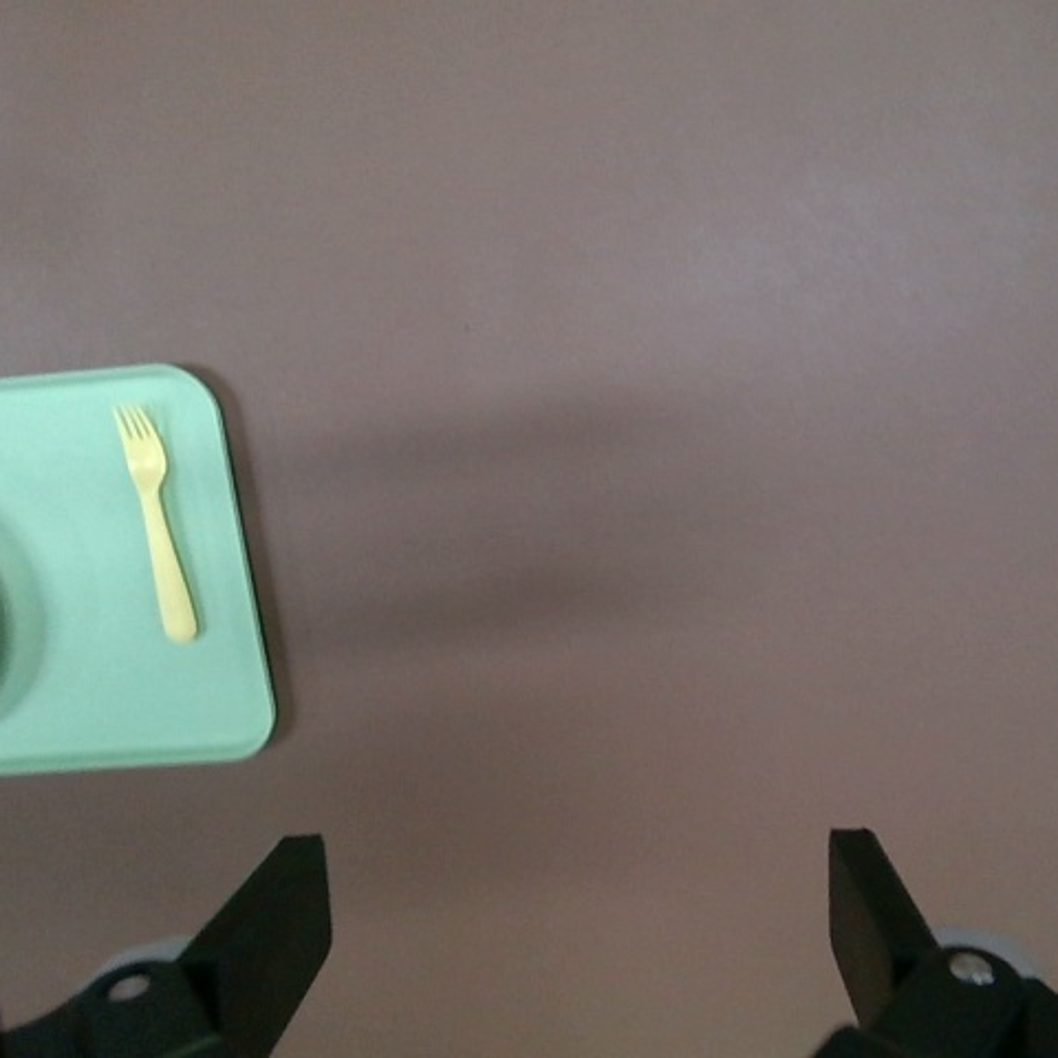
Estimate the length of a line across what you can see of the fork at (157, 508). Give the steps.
Real size ≈ 15.7 cm
Edge pixels: (134, 405), (187, 642)
Size in pixels = sqrt((187 - 134)^2 + (642 - 405)^2) = 243 px
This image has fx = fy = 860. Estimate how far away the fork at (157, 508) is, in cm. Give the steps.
Depth = focal length * real size / size in pixels = 860 * 15.7 / 243 = 55.6 cm
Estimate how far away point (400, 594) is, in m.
0.561
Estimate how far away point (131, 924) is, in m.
0.625
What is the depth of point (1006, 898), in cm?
58.9
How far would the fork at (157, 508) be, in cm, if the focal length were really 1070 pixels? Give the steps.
Depth = focal length * real size / size in pixels = 1070 * 15.7 / 243 = 69.1 cm
